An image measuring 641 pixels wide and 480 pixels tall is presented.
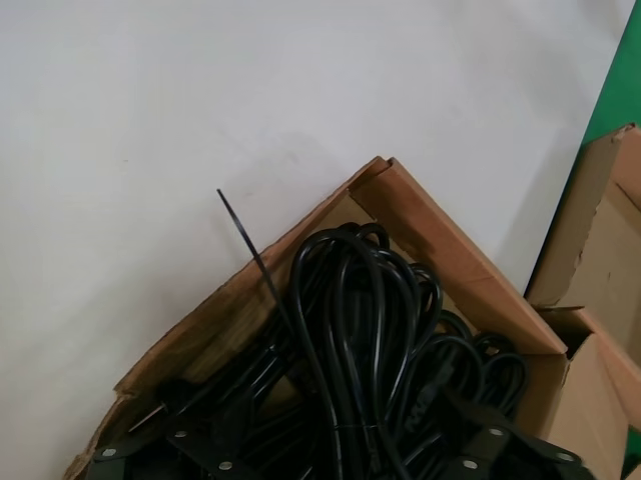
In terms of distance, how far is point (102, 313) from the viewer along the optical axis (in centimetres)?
19.6

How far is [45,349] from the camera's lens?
18.2 centimetres

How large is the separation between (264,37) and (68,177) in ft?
0.529

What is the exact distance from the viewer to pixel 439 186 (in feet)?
1.045

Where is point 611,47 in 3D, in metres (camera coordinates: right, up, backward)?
(0.380, 0.258, -0.511)

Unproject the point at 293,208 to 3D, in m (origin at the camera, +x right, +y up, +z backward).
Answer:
(-0.019, 0.022, -0.256)

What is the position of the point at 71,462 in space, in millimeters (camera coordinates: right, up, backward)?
(-115, -101, -177)

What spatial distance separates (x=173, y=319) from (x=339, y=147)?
16.1 centimetres

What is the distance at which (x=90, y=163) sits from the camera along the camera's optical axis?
8.19 inches

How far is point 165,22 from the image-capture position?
244mm

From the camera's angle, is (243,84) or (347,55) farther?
(347,55)

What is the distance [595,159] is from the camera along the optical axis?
397 mm

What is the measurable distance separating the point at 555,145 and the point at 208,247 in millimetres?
371

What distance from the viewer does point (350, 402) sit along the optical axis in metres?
0.180

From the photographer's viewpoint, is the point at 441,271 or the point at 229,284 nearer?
the point at 229,284

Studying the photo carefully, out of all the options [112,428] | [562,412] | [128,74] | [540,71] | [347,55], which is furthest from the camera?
[540,71]

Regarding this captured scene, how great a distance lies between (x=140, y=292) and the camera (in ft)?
0.675

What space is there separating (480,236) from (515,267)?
4.5 cm

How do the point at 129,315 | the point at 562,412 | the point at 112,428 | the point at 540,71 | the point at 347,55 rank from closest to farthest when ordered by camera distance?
the point at 112,428, the point at 129,315, the point at 562,412, the point at 347,55, the point at 540,71

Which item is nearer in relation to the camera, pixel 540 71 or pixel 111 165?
pixel 111 165

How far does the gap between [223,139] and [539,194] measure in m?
0.300

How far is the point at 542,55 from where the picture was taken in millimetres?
432

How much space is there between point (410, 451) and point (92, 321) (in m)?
0.186
